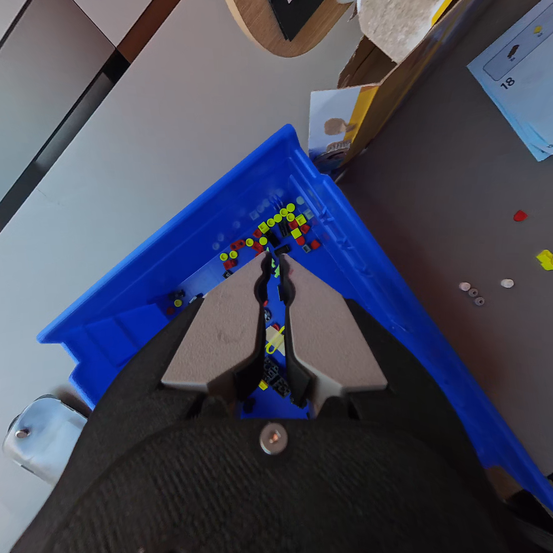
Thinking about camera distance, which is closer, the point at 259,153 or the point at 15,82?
the point at 259,153

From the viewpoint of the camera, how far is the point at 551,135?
0.189 meters

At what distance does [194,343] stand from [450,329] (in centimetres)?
25.0

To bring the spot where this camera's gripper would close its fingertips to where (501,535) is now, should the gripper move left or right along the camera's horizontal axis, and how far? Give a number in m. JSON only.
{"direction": "right", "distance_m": 0.040}

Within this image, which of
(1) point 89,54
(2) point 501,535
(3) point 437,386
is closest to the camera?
(2) point 501,535

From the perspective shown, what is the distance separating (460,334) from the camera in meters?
0.226

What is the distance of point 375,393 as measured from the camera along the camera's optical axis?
0.063 m

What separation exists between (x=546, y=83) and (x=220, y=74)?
27.1 centimetres

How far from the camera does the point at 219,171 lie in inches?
9.05

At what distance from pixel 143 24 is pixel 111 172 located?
5.46 inches

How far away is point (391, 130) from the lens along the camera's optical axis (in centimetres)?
20.9

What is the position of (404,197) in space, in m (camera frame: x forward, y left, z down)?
(0.215, -0.119, -0.073)

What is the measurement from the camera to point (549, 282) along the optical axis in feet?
0.695

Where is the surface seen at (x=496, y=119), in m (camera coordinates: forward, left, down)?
(0.199, -0.189, -0.135)

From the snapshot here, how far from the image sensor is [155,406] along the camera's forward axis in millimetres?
59

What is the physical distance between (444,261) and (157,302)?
29.1 cm

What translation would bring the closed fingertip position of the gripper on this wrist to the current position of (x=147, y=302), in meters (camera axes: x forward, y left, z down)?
(0.080, 0.129, 0.041)

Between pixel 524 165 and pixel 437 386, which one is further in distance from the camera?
pixel 524 165

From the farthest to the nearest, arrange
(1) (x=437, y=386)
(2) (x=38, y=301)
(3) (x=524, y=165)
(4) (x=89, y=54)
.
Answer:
1. (2) (x=38, y=301)
2. (4) (x=89, y=54)
3. (3) (x=524, y=165)
4. (1) (x=437, y=386)

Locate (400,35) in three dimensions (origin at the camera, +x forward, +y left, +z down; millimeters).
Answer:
(98, -52, -102)

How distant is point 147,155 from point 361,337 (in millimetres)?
265

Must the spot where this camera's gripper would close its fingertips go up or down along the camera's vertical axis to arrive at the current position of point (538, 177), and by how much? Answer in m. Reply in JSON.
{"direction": "up", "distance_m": 0.071}

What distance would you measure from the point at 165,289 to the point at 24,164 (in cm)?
20.9

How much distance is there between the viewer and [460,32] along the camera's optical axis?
0.494ft

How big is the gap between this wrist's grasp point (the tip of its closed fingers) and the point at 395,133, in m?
0.166

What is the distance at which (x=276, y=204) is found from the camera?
8.31 inches

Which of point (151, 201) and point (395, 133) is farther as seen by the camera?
point (151, 201)
